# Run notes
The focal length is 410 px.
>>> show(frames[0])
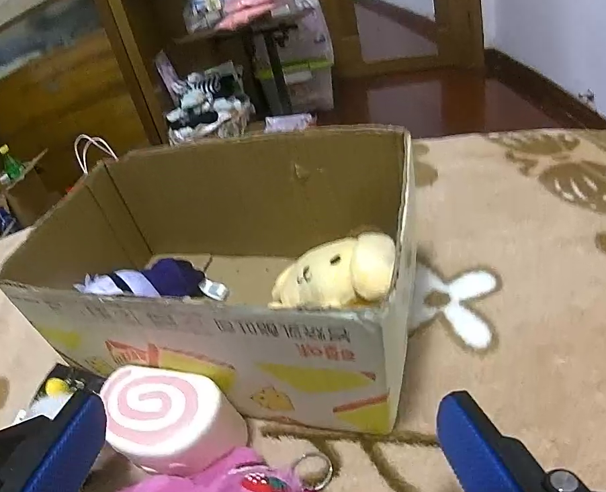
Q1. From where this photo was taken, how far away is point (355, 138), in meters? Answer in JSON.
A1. {"answer_m": 0.252}

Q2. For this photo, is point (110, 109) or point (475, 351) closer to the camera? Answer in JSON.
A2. {"answer": "point (475, 351)"}

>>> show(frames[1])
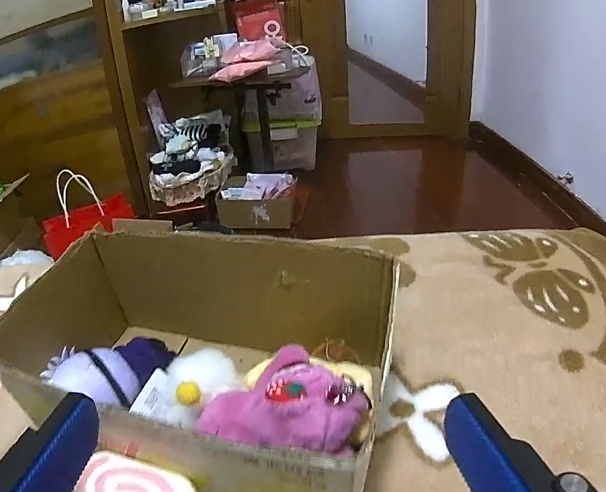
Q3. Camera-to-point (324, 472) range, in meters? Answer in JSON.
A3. {"answer_m": 0.151}

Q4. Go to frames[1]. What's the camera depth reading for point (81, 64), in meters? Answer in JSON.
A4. {"answer_m": 1.166}

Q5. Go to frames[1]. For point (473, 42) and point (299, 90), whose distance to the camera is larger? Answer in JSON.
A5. {"answer": "point (473, 42)"}

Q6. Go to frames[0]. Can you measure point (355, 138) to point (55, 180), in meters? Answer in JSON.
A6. {"answer_m": 1.324}

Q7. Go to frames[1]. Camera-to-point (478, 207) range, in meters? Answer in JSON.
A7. {"answer_m": 1.477}

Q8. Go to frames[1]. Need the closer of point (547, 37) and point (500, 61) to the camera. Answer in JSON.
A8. {"answer": "point (547, 37)"}

